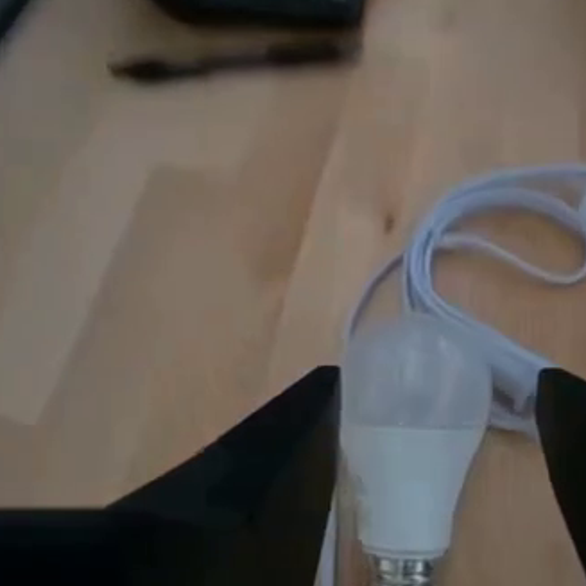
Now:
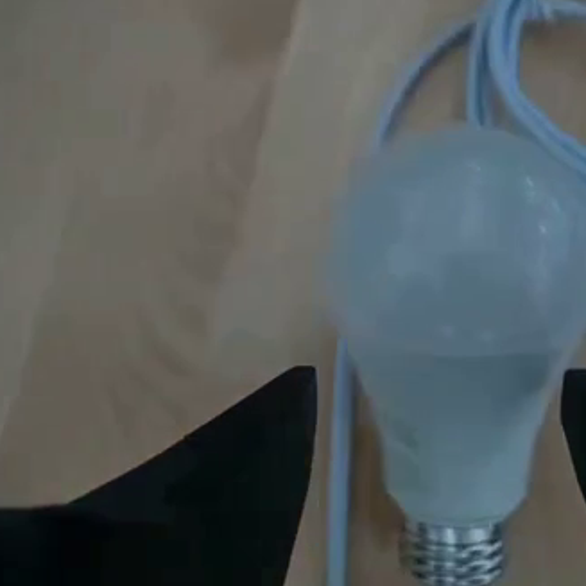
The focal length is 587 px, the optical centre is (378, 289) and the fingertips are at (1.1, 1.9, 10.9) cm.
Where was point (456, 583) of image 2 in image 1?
out of view
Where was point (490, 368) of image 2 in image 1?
[427, 445]
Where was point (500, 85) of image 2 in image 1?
[418, 289]
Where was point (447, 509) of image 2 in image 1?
[396, 545]
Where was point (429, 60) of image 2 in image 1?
[378, 277]
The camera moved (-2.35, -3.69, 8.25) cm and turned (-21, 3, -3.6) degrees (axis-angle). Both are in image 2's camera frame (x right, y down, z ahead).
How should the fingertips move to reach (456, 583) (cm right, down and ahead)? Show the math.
In image 1: out of view, so can't triangulate
Estimated depth ~ 12.8 cm
Right of the camera = (x - centre x) * depth / focal length = (456 - 378) * 12.8 / 587 = 1.7 cm
Down from the camera = (y - centre y) * depth / focal length = (583 - 289) * 12.8 / 587 = 6.4 cm
From the fingertips = (right, down, depth) - fingertips = (1.7, 6.4, 12.8) - (1.1, 1.9, 10.9) = (0.6, 4.5, 1.9) cm
Would closing now pinch that exact spot? no
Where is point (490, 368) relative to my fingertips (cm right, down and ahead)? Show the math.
In image 1: (427, 445)
Lens distortion: small
Corrected for the turn = (427, 445) rotated by (21, -3, 3.6) degrees = (392, 228)
Parallax in y = 228 - 368 = -140 px
Pixels from centre = 228 - 289 = -61 px
Depth = (focal length * move down - pixels from centre * move ahead) / parallax = (587 * (-3.69) - (-61) * 8.25) / (-140) = (-2166.03 - (-503.25)) / (-140) = -1662.78 / (-140) = 11.9 cm
Right of the camera = (x - centre x) * depth / focal length = (490 - 378) * 11.9 / 587 = 2.3 cm
Down from the camera = (y - centre y) * depth / focal length = (368 - 289) * 11.9 / 587 = 1.6 cm
From the fingertips = (right, down, depth) - fingertips = (2.3, 1.6, 11.9) - (1.1, 1.9, 10.9) = (1.2, -0.3, 1.0) cm
Would closing now pinch that exact spot? maybe
